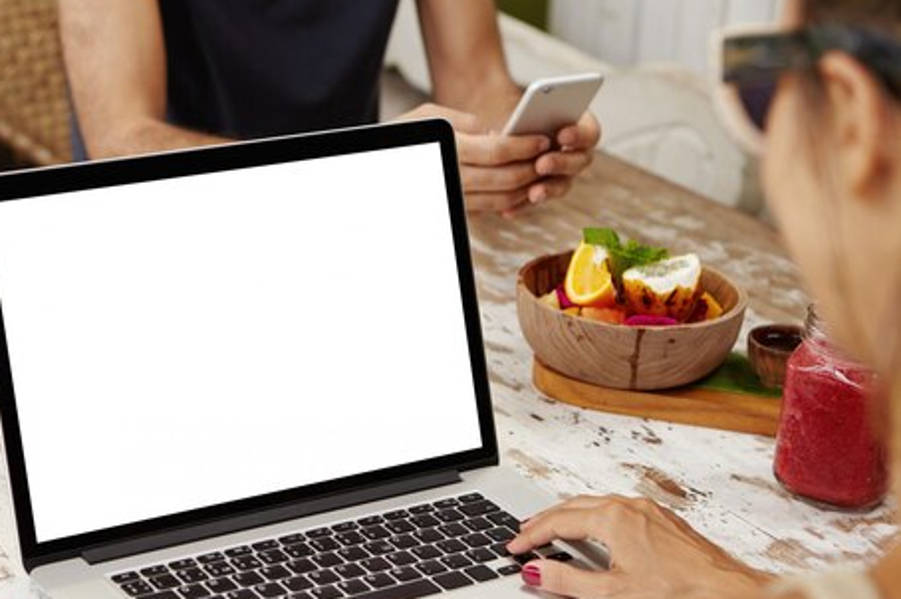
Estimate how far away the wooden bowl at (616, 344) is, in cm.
197.2
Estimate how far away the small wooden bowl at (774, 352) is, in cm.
200.2
